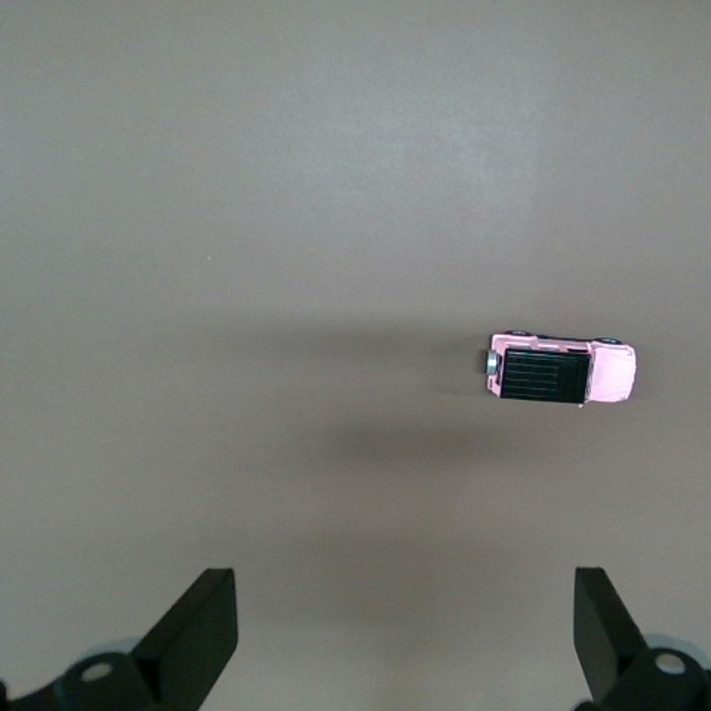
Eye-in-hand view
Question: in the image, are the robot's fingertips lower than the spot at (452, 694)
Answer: No.

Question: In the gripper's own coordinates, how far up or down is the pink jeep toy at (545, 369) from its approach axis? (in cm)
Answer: Up by 3.0 cm.

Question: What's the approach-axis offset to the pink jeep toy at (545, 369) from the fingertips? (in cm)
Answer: 30.2 cm.

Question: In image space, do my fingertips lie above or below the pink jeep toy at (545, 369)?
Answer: Below.

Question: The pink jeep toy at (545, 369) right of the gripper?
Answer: Yes.

